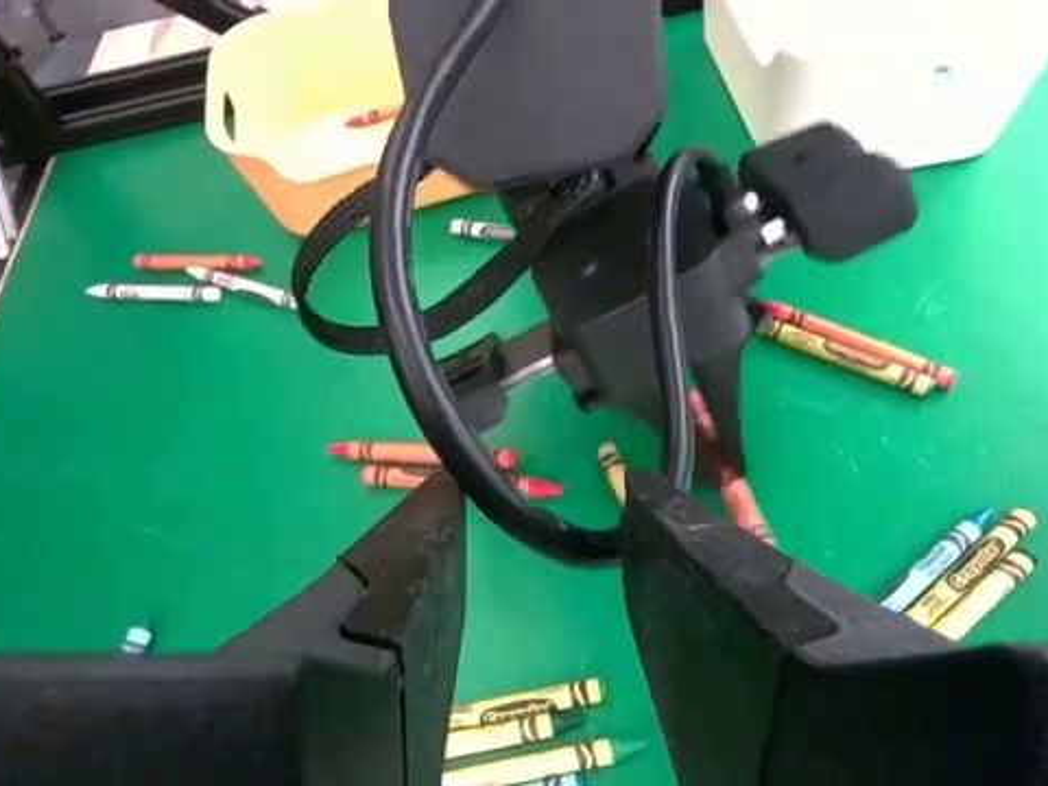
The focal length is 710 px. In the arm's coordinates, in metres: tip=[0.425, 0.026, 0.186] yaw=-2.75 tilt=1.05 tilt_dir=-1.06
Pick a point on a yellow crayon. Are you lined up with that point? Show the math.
Yellow crayon: pixel (1009, 531)
Where the gripper would land, going straight down: (622, 753)
Offset right in the picture ≈ 0.152 m
Offset up in the picture ≈ 0.068 m
Picture right, in the arm's axes = (cos(yaw), sin(yaw)) = (cos(-2.75), sin(-2.75)) = (-0.924, -0.382)
Picture up, in the arm's axes = (-sin(yaw), cos(yaw)) = (0.382, -0.924)
Move = offset right * picture right + offset up * picture up = 0.152 * (-0.924, -0.382) + 0.068 * (0.382, -0.924) = (-0.114, -0.121) m
Goal = tip + move = (0.425, 0.026) + (-0.114, -0.121) = (0.311, -0.095) m
Length of the move = sqrt((-0.114)^2 + (-0.121)^2) = 0.166 m
Lined up (within 0.02 m)? 0.166 >= 0.02, so no
